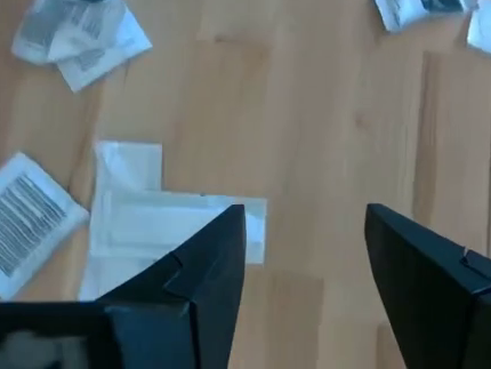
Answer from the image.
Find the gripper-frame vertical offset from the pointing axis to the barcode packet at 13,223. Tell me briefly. Move 4.0 centimeters down.
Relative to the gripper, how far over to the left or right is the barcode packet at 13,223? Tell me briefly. Estimate: 14.7 centimeters left.
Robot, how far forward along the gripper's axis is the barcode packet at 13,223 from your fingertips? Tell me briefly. Approx. 6.9 centimeters.
